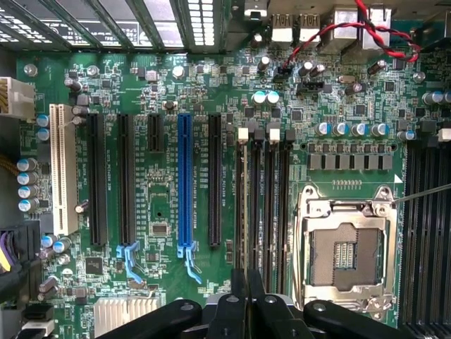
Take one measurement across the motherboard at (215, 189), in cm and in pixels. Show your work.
Real size ≈ 27.1 cm
Endpoints: (23, 196), (404, 183)
Size in pixels = sqrt((404 - 23)^2 + (196 - 183)^2) = 381 px
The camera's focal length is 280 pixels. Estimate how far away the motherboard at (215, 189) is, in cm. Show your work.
Distance from the camera = focal length * real size / size in pixels = 280 * 27.1 / 381 = 19.9 cm
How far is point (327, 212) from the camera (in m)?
0.200
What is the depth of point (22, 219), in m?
0.196
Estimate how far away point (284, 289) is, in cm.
20.3
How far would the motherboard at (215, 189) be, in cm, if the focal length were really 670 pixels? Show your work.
Distance from the camera = focal length * real size / size in pixels = 670 * 27.1 / 381 = 47.7 cm
